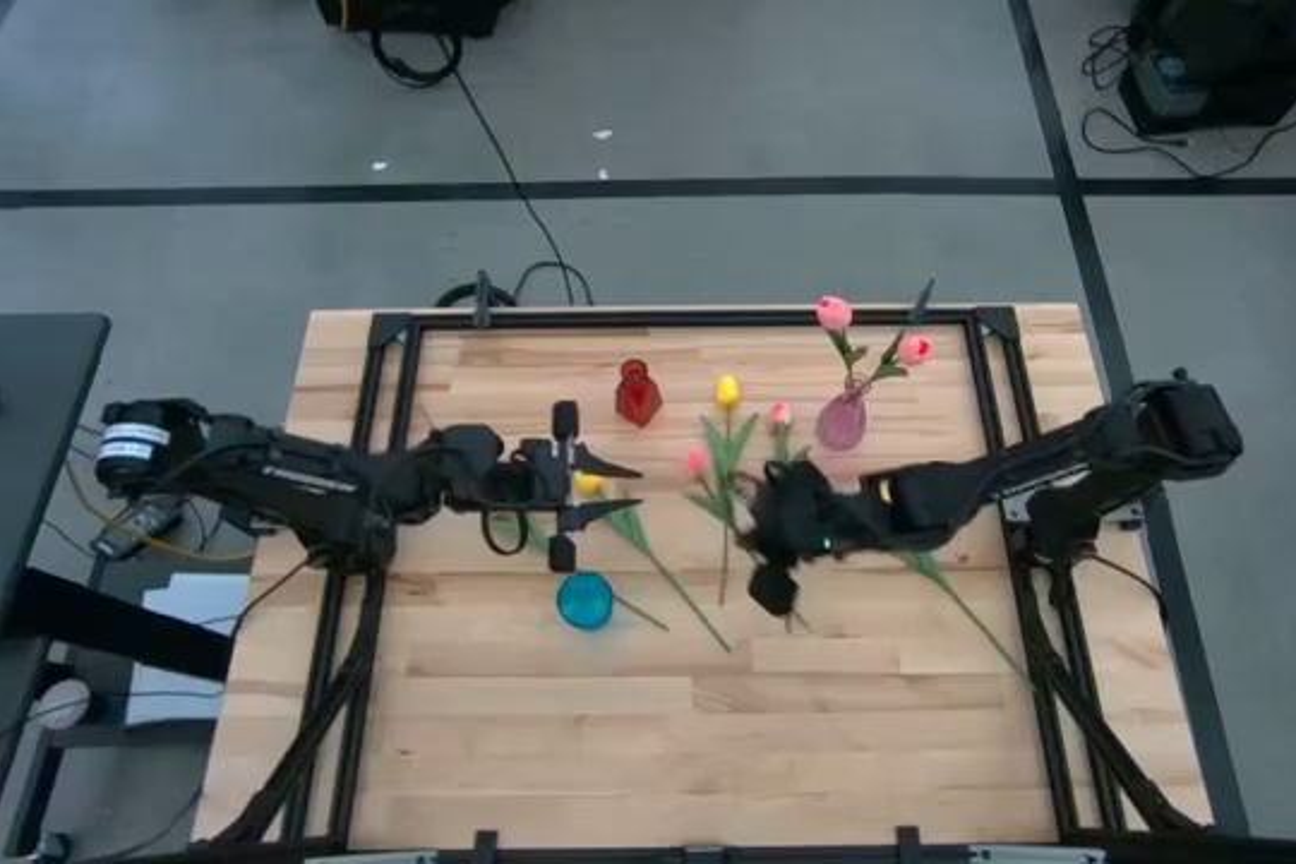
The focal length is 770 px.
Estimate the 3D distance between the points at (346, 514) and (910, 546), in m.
0.643
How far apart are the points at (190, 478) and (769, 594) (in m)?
0.572
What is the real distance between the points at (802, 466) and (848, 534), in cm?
16.9
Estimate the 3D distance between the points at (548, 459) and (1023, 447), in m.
0.461
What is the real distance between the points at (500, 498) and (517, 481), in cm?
2.5
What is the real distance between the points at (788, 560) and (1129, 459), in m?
0.353
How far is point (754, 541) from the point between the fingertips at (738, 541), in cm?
4.6
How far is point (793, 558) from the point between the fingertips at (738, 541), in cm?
9.8
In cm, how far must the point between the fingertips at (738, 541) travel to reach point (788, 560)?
10.1
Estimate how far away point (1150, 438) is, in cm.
72.3
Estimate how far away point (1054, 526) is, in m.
0.888
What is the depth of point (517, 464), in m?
0.827
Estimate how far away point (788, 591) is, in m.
0.838
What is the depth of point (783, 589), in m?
0.833
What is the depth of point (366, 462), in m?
0.790
